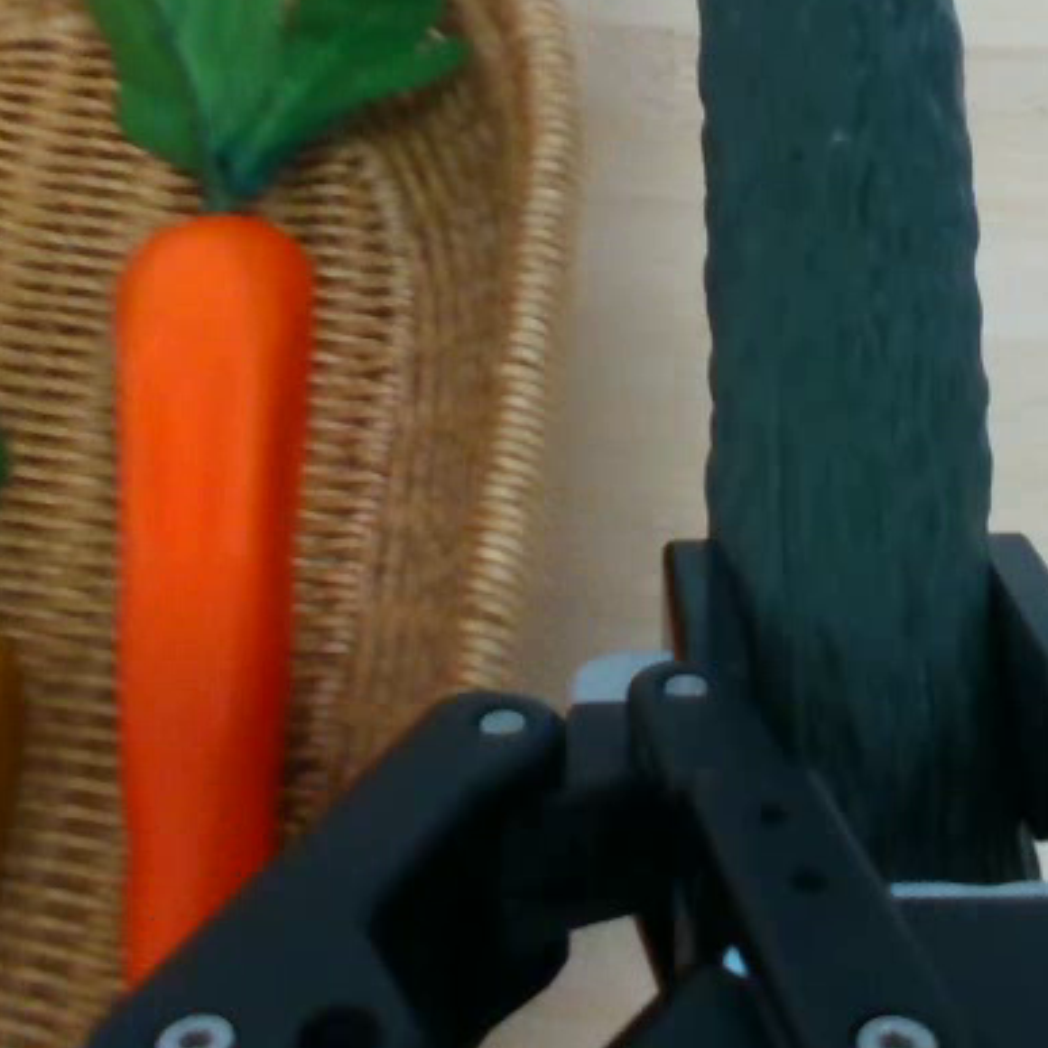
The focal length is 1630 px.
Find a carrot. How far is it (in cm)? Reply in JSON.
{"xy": [217, 288], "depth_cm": 32.5}
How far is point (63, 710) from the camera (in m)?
0.34
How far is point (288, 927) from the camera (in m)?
0.11
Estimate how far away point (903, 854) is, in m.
0.16
